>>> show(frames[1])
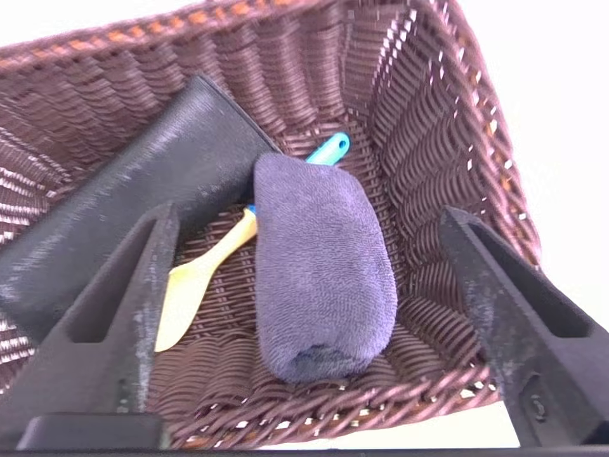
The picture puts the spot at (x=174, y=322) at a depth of 9 inches.
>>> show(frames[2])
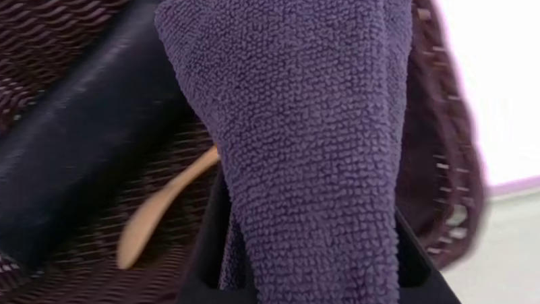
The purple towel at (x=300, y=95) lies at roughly 3 inches from the camera.
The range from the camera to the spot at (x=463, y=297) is 10 inches.
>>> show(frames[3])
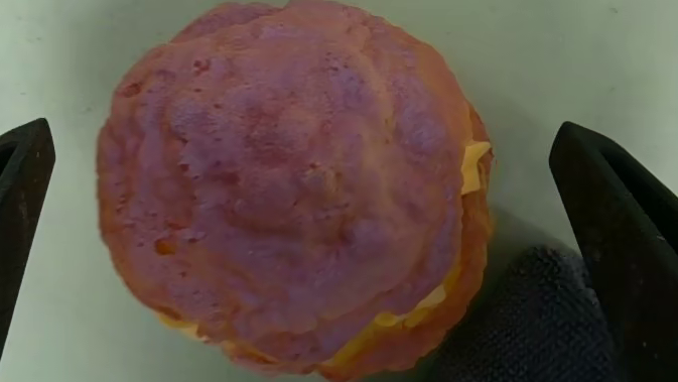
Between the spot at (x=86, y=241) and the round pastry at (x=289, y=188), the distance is 3 inches.
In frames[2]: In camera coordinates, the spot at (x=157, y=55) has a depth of 10 inches.
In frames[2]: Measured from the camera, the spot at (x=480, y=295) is 10 inches away.
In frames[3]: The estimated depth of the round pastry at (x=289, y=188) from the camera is 4 inches.
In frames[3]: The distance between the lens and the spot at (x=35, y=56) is 6 inches.
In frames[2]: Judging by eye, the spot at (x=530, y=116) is 11 inches from the camera.
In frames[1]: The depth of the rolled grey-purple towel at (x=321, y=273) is 7 inches.
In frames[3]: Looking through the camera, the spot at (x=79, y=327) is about 6 inches away.
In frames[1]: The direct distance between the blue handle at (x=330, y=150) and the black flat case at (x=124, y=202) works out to 5 inches.
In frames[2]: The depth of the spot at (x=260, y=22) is 3 inches.
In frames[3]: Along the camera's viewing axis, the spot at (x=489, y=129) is 6 inches out.
